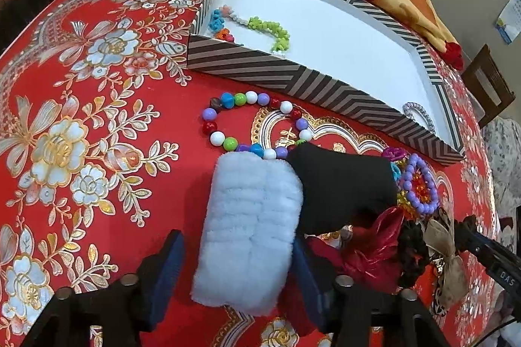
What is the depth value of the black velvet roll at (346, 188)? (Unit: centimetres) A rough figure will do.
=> 12
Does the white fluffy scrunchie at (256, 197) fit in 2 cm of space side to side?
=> no
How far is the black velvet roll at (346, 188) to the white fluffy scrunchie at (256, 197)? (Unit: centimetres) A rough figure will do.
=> 5
